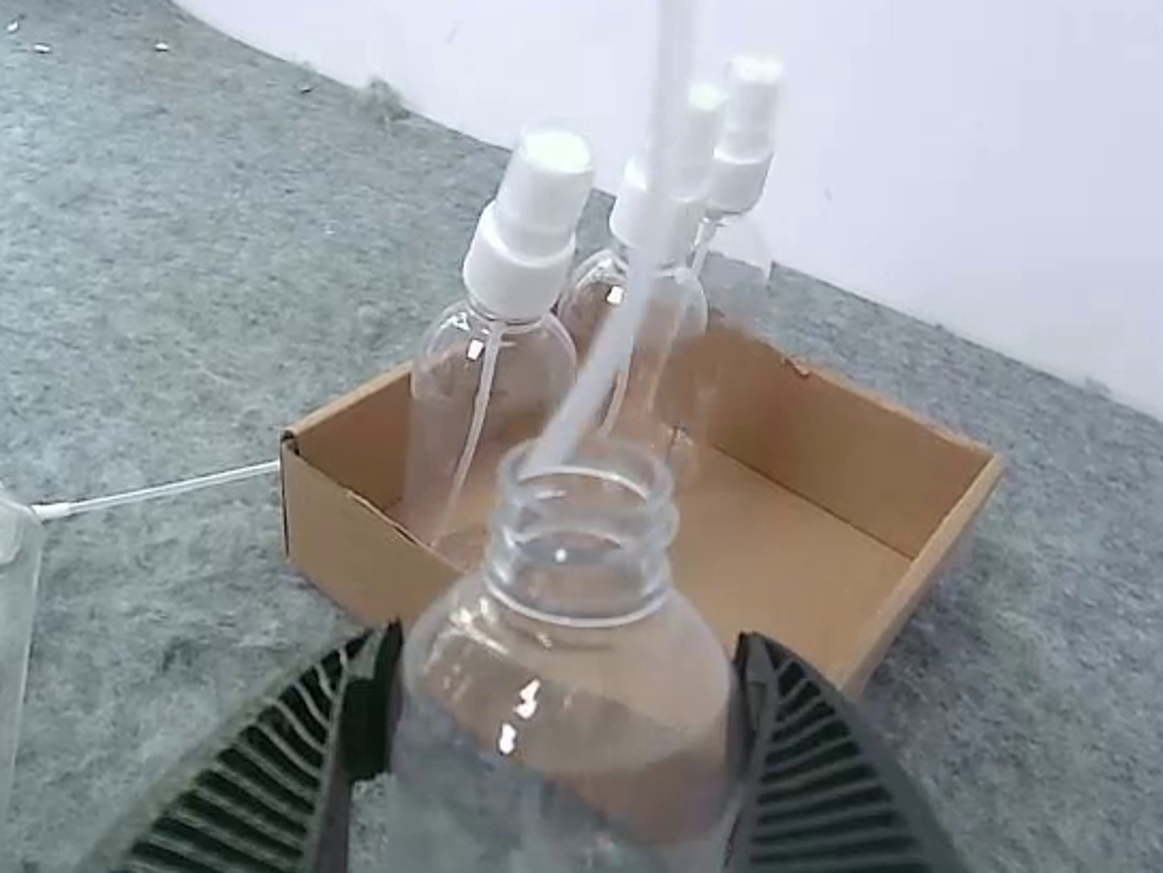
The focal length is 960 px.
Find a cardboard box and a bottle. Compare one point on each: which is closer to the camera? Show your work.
Cardboard box: at (830, 508), depth ≈ 34.2 cm
Bottle: at (567, 754), depth ≈ 11.4 cm
Comparison: 11.4 < 34.2
Answer: bottle
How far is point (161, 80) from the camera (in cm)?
54.0
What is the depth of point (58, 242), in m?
0.407
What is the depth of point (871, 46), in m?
0.413
